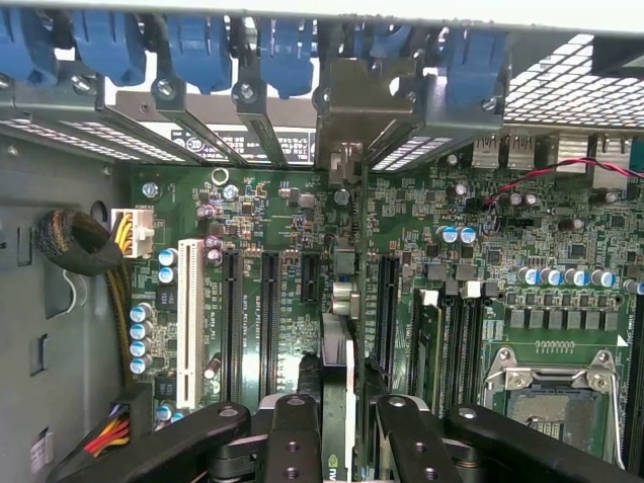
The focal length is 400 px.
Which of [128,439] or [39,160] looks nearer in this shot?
[39,160]

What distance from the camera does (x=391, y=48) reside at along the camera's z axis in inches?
3.61

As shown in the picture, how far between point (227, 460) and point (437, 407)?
0.154 metres

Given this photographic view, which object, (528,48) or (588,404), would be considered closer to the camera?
(528,48)

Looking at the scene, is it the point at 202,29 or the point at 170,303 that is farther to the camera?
the point at 170,303

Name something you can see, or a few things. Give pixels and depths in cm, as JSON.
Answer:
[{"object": "motherboard", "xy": [564, 294], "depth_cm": 21.6}, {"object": "blue latches", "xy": [198, 45], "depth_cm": 8.4}]

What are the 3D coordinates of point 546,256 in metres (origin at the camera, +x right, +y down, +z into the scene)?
(0.122, 0.008, 0.215)

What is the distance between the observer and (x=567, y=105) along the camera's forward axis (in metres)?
0.145

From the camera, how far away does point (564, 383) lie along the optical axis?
21.7cm

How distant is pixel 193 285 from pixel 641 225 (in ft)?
0.791

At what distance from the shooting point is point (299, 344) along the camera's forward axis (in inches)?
8.39

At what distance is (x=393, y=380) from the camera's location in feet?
0.705

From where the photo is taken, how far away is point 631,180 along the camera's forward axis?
0.214 m

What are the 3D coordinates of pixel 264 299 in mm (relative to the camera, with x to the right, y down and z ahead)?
(-30, 31, 211)

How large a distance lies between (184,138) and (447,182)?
134 millimetres

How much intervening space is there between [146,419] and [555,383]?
220 mm

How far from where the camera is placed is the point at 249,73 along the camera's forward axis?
0.097m

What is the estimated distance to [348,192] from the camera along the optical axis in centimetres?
20.9
